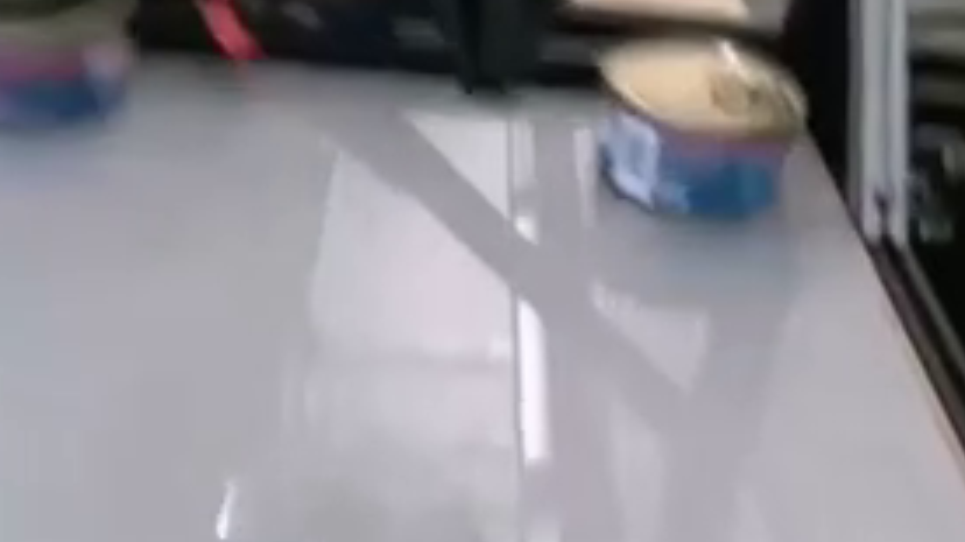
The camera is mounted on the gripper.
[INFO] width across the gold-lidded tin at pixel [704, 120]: 7.9 cm.
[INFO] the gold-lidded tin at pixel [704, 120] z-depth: 45.3 cm.
